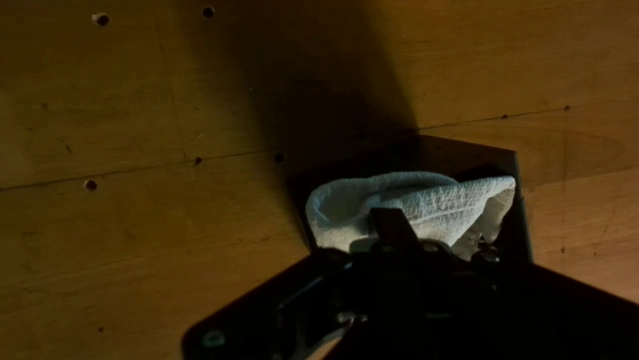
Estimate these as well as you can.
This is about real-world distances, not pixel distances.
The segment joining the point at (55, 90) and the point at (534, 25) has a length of 41.9 cm.
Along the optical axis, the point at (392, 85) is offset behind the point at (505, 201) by 11.2 cm.
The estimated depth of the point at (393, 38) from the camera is 32.4 cm.
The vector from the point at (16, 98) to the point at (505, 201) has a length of 36.3 cm.
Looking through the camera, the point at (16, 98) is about 28.6 cm away.
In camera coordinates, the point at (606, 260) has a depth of 41.5 cm.
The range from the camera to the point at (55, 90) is 28.9 cm.
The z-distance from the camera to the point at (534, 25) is 34.2 cm.
